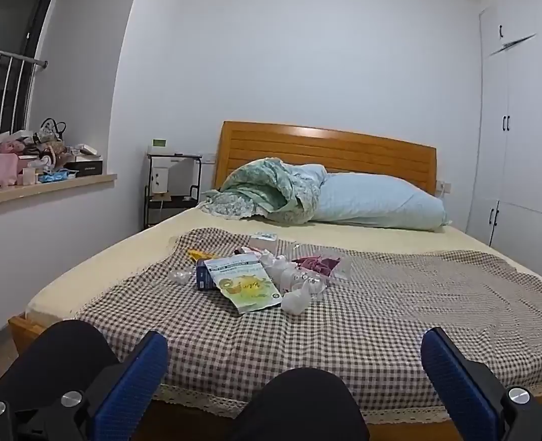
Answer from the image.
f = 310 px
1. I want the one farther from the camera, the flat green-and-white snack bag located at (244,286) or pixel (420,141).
Pixel (420,141) is farther.
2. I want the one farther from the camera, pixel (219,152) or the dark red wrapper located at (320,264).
Pixel (219,152) is farther.
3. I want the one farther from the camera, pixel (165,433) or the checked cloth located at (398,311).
The checked cloth located at (398,311) is farther.
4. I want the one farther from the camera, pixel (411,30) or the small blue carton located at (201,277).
Pixel (411,30) is farther.
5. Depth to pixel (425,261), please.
108.8 cm.
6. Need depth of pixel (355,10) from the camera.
I'd estimate 214.1 cm.
